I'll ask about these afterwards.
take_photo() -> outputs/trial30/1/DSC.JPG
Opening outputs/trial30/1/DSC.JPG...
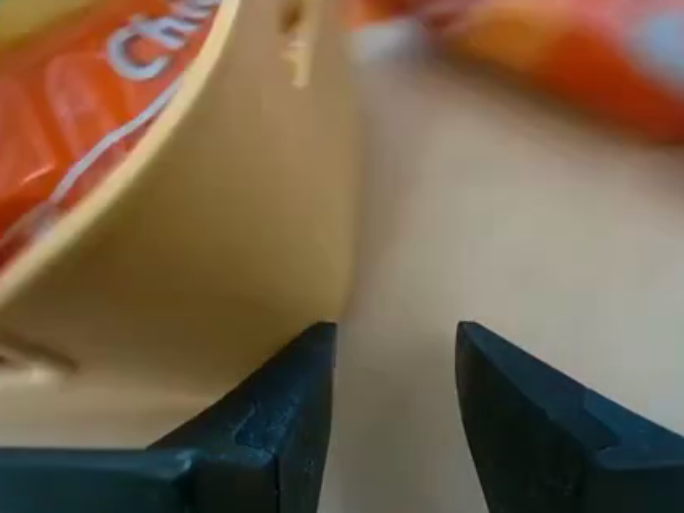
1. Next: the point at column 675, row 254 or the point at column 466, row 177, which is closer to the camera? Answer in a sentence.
It's the point at column 675, row 254.
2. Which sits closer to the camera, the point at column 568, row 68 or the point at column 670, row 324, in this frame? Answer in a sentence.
It's the point at column 670, row 324.
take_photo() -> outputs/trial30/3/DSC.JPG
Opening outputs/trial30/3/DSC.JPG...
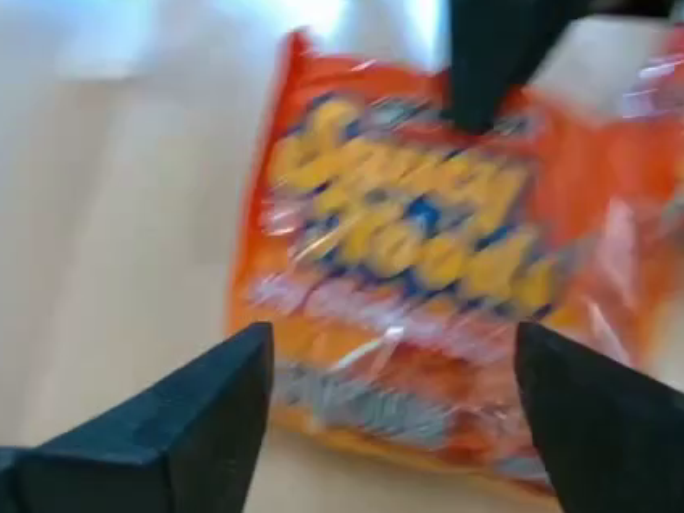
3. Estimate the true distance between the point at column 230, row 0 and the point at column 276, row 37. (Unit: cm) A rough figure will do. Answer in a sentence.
It's about 5 cm.
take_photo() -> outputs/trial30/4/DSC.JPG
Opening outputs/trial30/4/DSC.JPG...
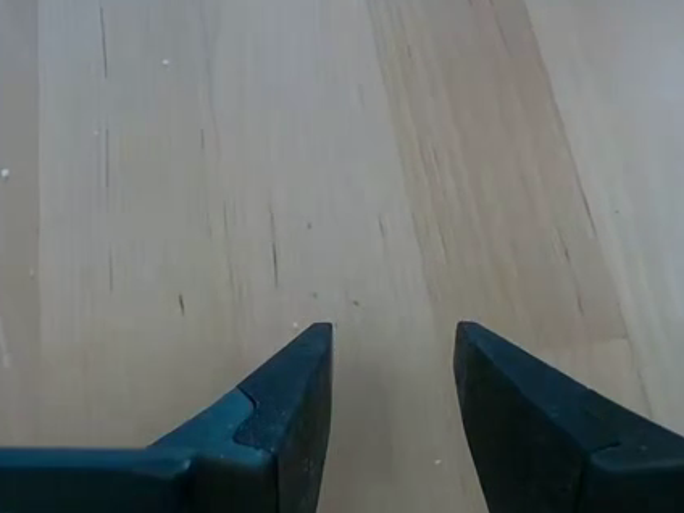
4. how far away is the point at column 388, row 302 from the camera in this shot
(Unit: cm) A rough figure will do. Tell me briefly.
Looks like 13 cm.
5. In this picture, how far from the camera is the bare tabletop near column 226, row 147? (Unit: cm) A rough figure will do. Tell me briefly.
Estimated at 14 cm.
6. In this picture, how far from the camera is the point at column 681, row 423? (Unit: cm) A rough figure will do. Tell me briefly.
12 cm from the camera.
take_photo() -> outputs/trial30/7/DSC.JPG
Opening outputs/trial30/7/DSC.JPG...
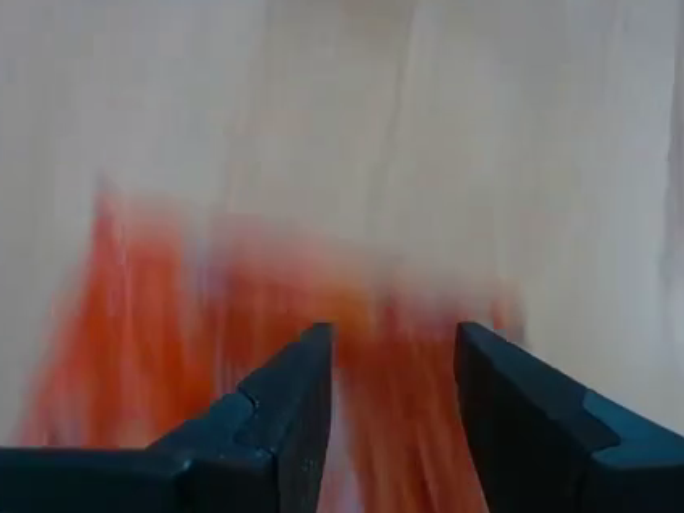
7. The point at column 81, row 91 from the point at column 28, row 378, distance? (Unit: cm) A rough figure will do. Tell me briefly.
Around 8 cm, point to point.
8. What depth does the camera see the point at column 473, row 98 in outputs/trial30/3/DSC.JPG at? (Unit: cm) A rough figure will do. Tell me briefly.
Around 15 cm.
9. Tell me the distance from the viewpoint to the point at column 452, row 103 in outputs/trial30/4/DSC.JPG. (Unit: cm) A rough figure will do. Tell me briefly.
Roughly 14 cm from the viewpoint.
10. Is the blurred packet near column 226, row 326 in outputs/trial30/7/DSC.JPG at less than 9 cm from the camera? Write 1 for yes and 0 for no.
0
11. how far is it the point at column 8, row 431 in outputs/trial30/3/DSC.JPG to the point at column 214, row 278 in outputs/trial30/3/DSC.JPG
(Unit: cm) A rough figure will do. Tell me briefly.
Close to 8 cm.
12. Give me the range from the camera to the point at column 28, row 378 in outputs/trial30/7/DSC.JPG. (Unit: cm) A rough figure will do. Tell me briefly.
Maybe 13 cm.
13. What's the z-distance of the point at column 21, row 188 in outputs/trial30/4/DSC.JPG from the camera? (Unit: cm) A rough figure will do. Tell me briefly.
Somewhere near 13 cm.
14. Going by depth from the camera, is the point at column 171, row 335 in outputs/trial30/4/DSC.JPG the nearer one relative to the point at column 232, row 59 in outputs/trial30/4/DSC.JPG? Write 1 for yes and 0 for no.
1
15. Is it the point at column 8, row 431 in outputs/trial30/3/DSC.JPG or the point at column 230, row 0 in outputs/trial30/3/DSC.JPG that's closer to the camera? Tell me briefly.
The point at column 8, row 431 in outputs/trial30/3/DSC.JPG, it seems.
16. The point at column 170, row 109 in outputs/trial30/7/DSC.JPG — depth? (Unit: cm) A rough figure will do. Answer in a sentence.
Its depth is about 15 cm.
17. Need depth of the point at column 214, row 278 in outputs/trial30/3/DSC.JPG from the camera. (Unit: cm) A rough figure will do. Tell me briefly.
Approximately 20 cm.
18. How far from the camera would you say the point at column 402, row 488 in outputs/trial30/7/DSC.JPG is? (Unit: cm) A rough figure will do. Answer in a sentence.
It's 14 cm away.
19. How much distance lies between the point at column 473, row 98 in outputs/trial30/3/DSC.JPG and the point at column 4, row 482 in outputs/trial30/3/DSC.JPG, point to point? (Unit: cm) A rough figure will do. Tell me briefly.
~14 cm
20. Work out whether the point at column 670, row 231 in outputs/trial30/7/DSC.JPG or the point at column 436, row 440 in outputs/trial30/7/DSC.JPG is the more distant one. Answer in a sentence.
That would be the point at column 670, row 231 in outputs/trial30/7/DSC.JPG.
